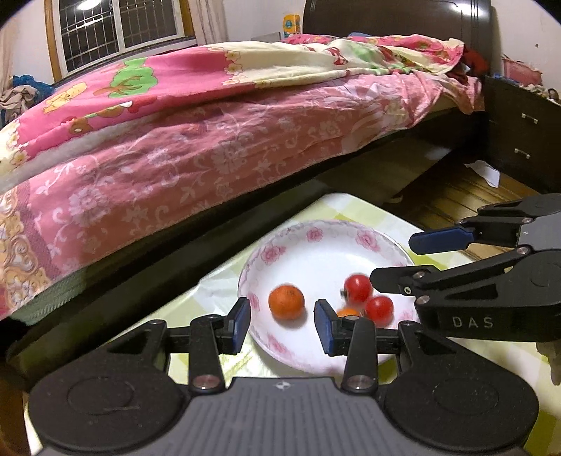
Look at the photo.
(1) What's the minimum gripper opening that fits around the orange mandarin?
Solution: 0.03 m
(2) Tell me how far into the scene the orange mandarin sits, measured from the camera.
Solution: 0.23 m
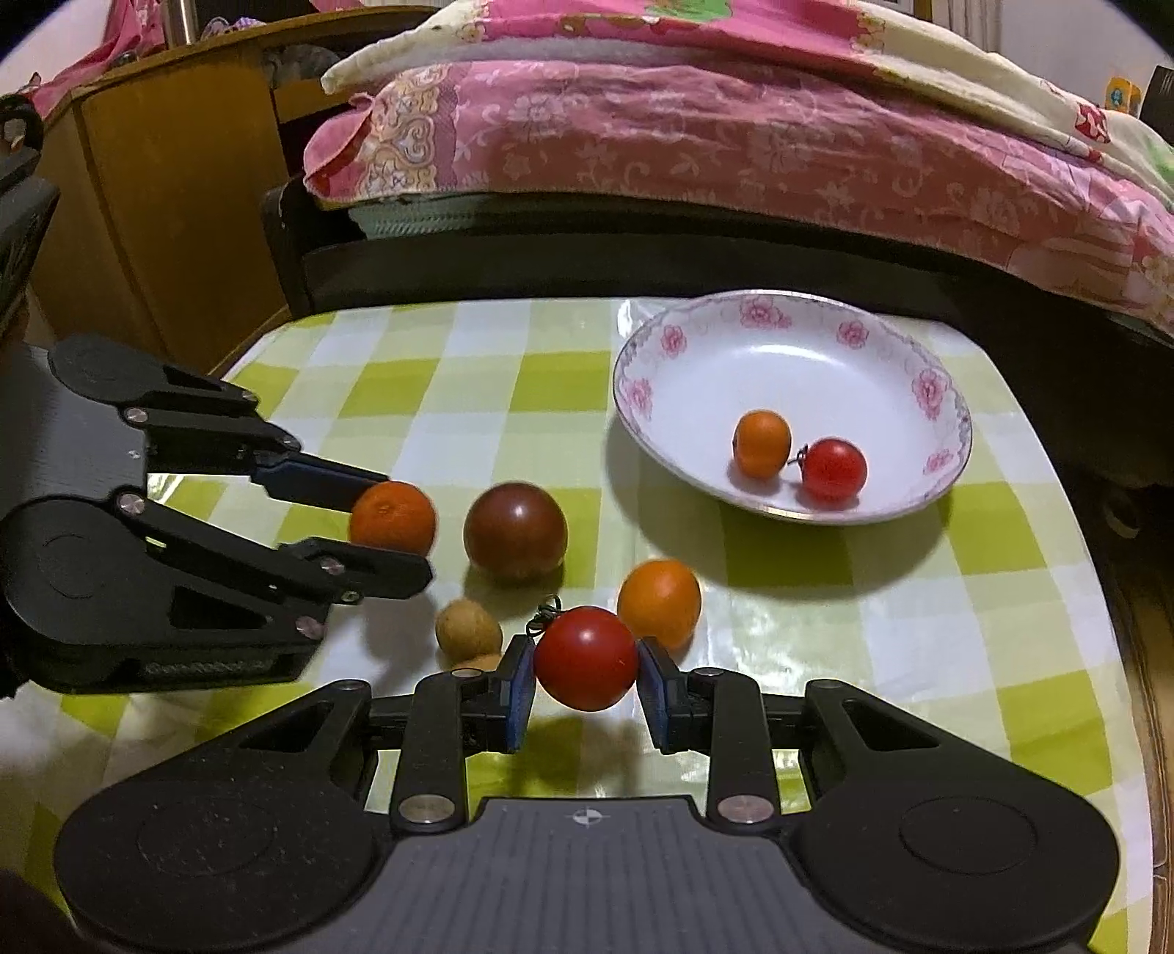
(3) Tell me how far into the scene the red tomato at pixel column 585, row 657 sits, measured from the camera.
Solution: 0.13 m
